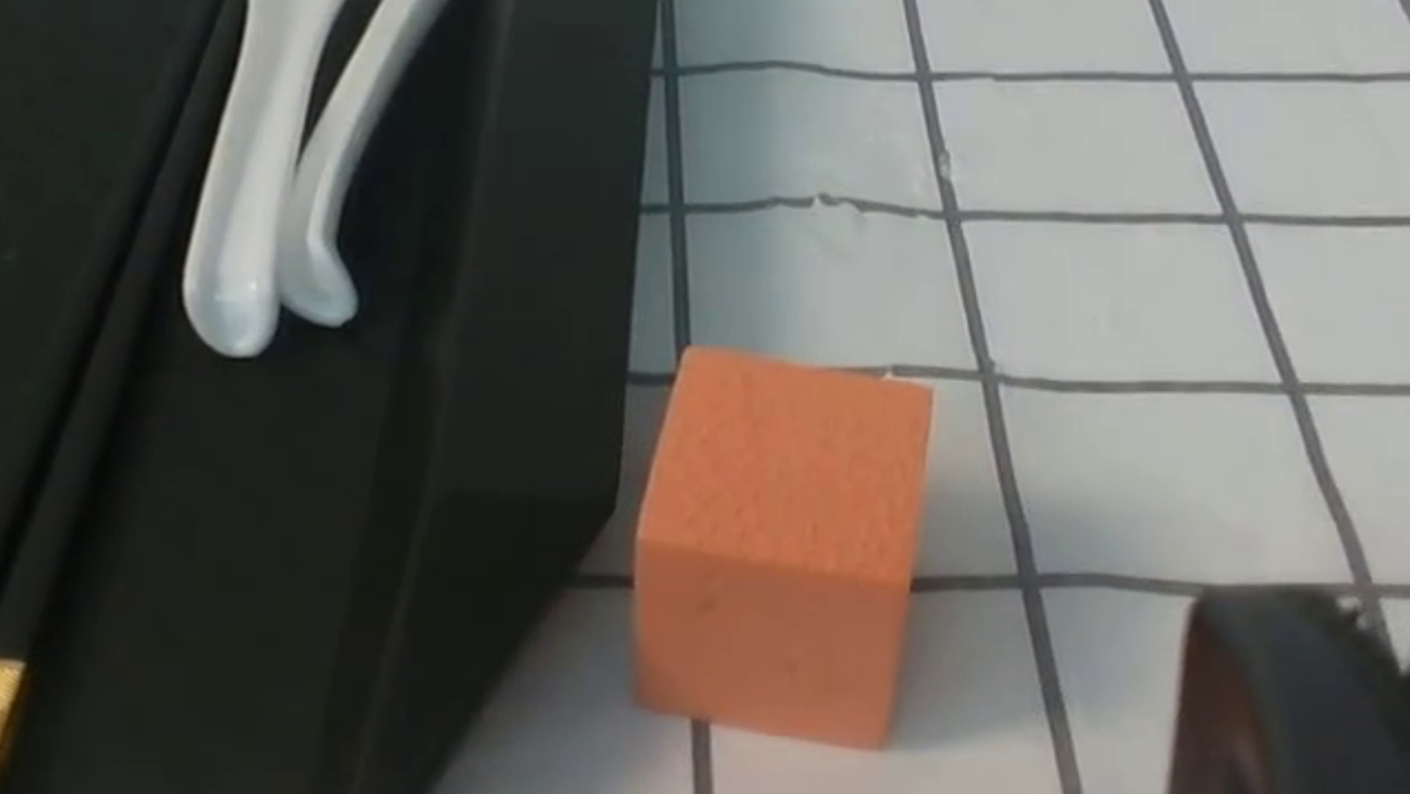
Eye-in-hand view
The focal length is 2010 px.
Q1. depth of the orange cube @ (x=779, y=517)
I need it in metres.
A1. 0.243 m

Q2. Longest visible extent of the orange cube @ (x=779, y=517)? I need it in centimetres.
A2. 4.6 cm

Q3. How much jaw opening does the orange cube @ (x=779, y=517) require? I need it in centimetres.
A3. 3.2 cm

